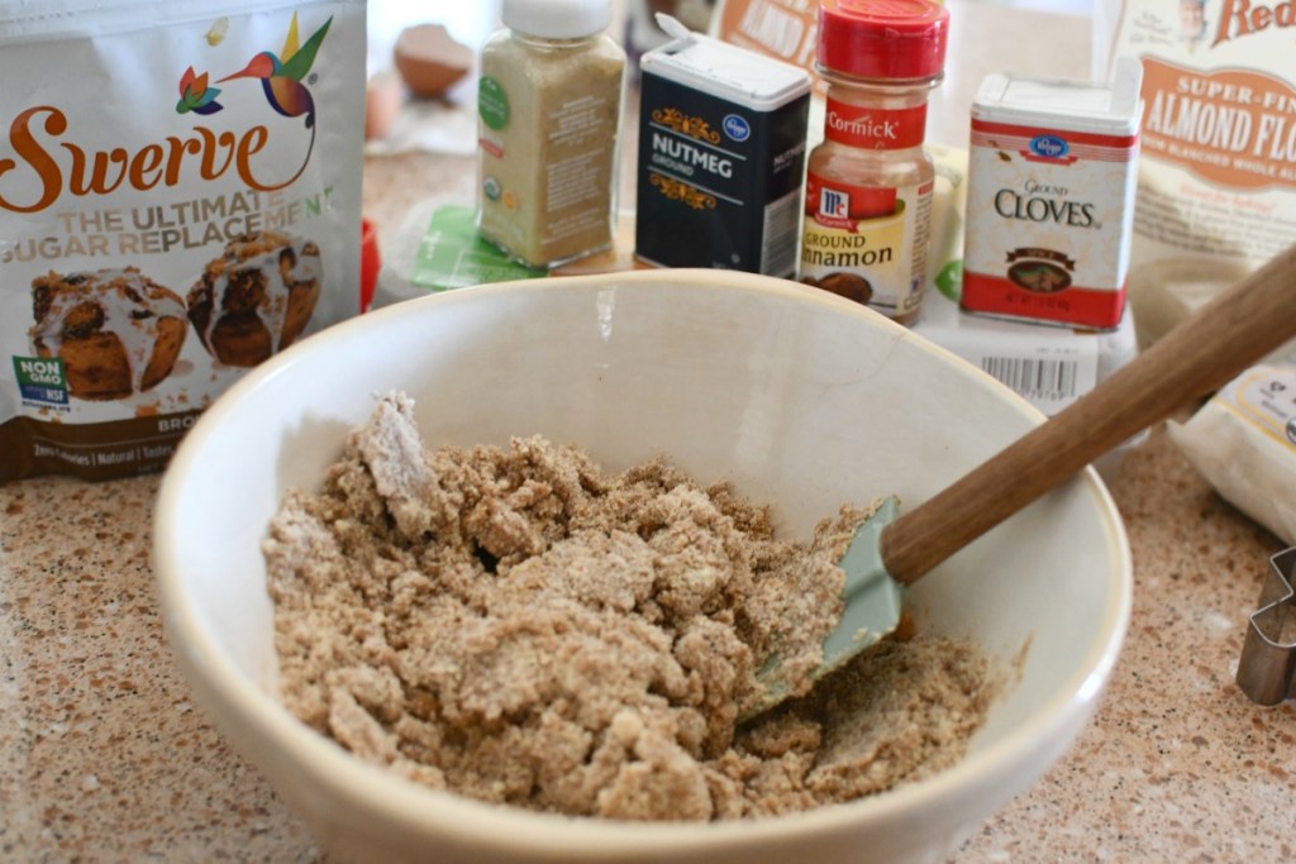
Question: Let me know the length of the cookie dough @ (586, 638).
Answer: ~197 millimeters

Question: Tell me how long the barcode @ (1034, 376) is, end to end.
Answer: ~31 millimeters

Question: i need the depth for the cookie dough @ (586, 638)
Answer: ~573 millimeters

Question: Report the depth value at the barcode @ (1034, 376).
Answer: ~708 millimeters

